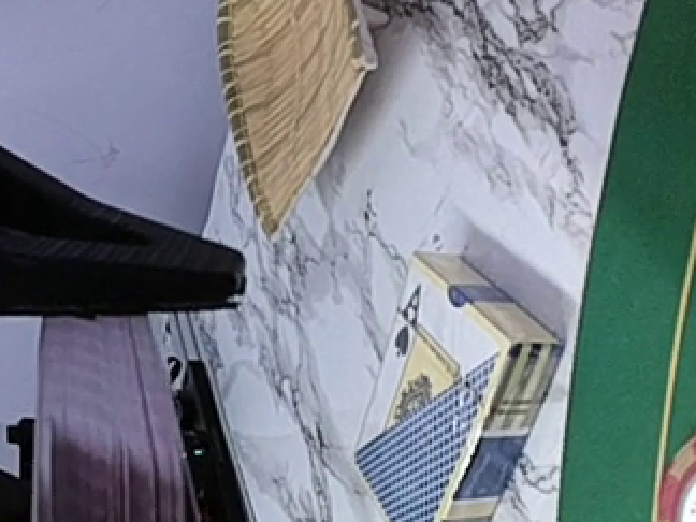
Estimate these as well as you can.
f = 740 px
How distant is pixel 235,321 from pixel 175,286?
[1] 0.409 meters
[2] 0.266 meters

[1]

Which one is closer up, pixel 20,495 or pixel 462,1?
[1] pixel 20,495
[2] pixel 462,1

[1]

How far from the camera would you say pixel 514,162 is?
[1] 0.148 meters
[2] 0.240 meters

[2]

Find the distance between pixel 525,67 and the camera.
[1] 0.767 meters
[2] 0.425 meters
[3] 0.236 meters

[3]

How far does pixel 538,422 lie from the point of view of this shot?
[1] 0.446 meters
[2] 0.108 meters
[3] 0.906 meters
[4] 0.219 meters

[4]

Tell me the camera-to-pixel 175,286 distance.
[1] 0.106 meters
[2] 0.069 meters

[1]

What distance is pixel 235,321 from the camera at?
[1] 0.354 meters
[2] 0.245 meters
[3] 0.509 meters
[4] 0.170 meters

[3]

